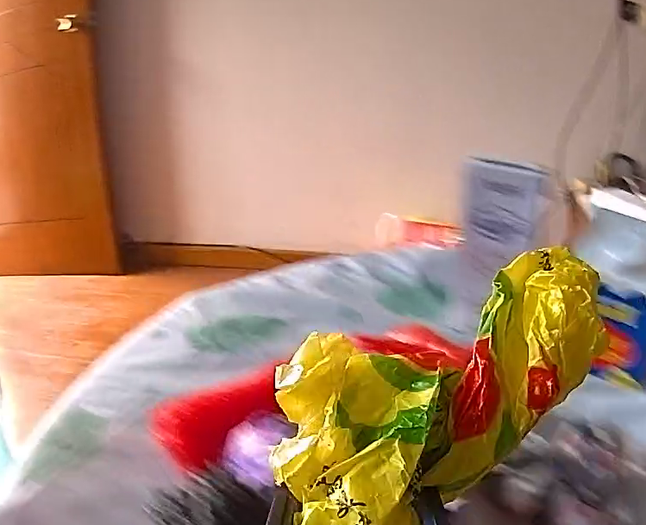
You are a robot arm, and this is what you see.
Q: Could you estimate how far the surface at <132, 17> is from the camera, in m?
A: 1.652 metres
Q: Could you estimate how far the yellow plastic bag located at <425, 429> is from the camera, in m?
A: 0.110 metres
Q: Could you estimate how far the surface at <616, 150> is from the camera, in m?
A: 1.499 metres
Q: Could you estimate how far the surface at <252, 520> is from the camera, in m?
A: 0.155 metres
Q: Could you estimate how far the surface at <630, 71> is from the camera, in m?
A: 1.395 metres
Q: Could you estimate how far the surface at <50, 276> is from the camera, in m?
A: 1.983 metres
